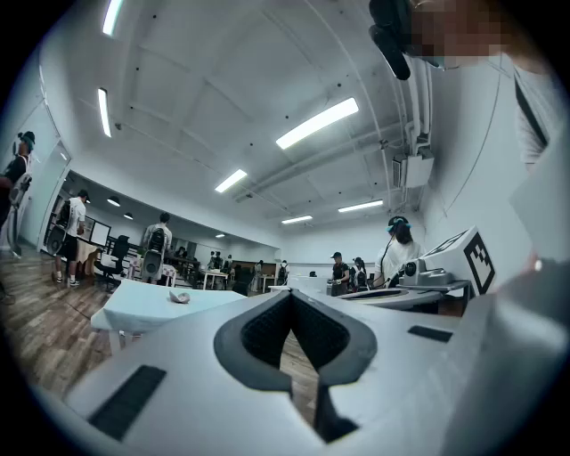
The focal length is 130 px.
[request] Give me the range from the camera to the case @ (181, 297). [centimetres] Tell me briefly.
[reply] The case @ (181, 297) appears at a camera distance of 78.7 centimetres.
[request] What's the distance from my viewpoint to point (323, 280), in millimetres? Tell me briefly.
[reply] From the lens, point (323, 280) is about 2382 millimetres away.
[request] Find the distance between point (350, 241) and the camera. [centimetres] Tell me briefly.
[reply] Relative to the camera, point (350, 241) sits at a depth of 450.3 centimetres.
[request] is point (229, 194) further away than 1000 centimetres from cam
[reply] No
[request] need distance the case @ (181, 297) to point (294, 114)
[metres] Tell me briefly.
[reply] The straight-line distance between the case @ (181, 297) and point (294, 114) is 2.959 metres.
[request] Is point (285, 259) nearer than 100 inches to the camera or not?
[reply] No
